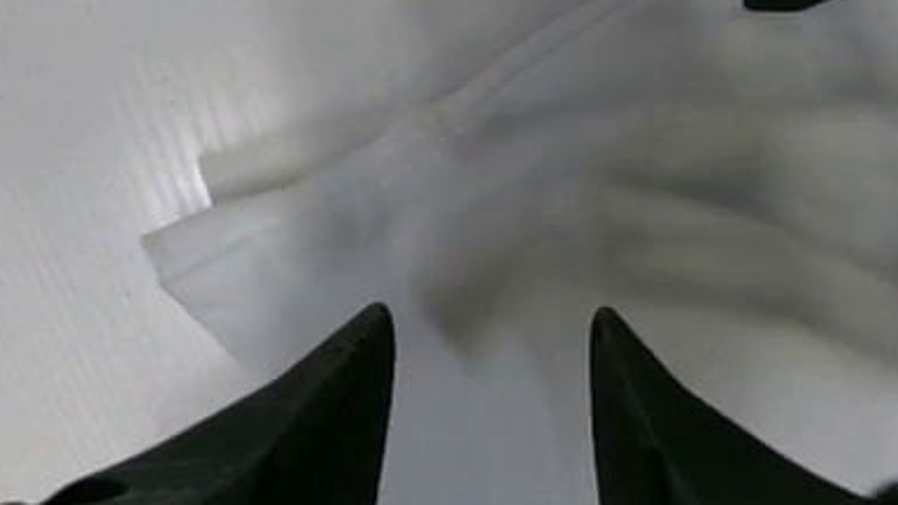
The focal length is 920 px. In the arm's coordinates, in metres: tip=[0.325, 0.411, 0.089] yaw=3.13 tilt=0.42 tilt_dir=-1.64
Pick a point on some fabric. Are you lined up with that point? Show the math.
Fabric: pixel (885, 259)
Going straight down, the gripper lands at: (494, 155)
Error right in the picture ≈ 0.096 m
Error up in the picture ≈ -0.028 m
Picture right, in the arm's axes = (cos(yaw), sin(yaw)) = (cos(3.13), sin(3.13)) = (-1.000, 0.012)
Picture up, in the arm's axes = (-sin(yaw), cos(yaw)) = (-0.012, -1.000)
Move = error right × picture right + error up × picture up = 0.096 × (-1.000, 0.012) + (-0.028) × (-0.012, -1.000) = (-0.096, 0.029) m
Goal = tip + move = (0.325, 0.411) + (-0.096, 0.029) = (0.229, 0.440) m
Length of the move = √((-0.096)² + 0.029²) = 0.100 m
Lined up (within 0.02 m)? 0.100 ≥ 0.02, so no
